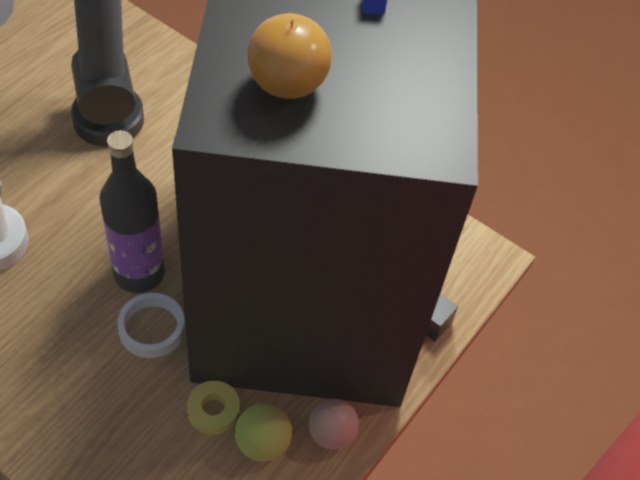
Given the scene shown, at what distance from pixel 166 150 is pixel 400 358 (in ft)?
1.894

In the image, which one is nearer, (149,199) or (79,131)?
(149,199)

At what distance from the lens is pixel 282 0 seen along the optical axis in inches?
40.99

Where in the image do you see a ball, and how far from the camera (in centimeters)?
[333, 424], 123.6 centimeters

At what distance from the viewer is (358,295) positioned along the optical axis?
1.096 m

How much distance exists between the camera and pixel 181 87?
163.7cm

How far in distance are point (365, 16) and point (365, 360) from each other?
0.441m

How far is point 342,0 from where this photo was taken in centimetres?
104.9

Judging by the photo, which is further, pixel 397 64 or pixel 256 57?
pixel 397 64

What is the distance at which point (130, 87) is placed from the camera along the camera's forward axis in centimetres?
147.9

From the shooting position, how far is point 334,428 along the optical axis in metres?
1.235

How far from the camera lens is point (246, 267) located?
106.9 centimetres

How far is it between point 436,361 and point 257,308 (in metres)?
0.348

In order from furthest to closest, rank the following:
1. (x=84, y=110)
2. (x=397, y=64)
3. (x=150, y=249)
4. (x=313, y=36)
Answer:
(x=84, y=110) → (x=150, y=249) → (x=397, y=64) → (x=313, y=36)

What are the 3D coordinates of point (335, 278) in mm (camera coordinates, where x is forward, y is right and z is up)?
(1071, 17, -43)

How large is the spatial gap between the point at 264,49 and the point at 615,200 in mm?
2049

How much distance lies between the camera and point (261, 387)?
4.316 feet

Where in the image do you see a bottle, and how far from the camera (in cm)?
[131,220], 124.9 cm

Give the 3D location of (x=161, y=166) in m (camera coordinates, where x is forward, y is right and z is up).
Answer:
(1.536, -0.256, 0.119)
